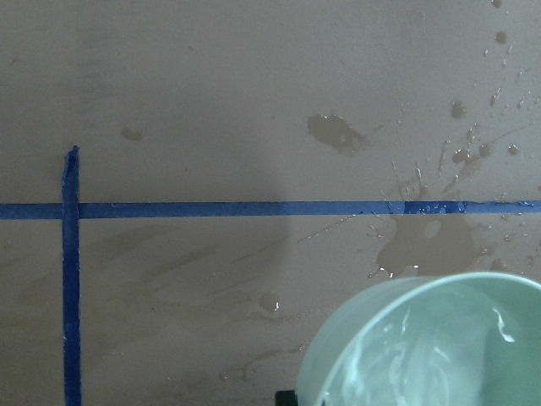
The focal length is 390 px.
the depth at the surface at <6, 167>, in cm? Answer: It's about 23.9 centimetres away.
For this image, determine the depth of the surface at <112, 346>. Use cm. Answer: It's 25.5 centimetres away.
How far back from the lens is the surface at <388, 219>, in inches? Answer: Estimated at 11.7 inches.
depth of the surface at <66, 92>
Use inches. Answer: Depth: 9.7 inches.
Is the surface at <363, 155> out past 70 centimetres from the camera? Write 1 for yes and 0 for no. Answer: 0
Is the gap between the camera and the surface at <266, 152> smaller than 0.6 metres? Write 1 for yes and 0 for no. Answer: 1
